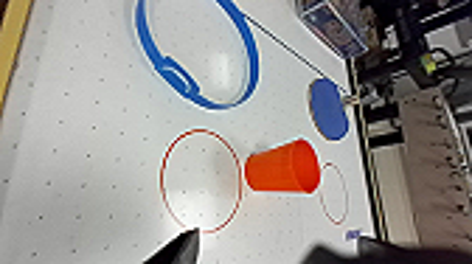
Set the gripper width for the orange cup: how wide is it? about 52 mm
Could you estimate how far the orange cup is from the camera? about 311 mm
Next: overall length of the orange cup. about 100 mm
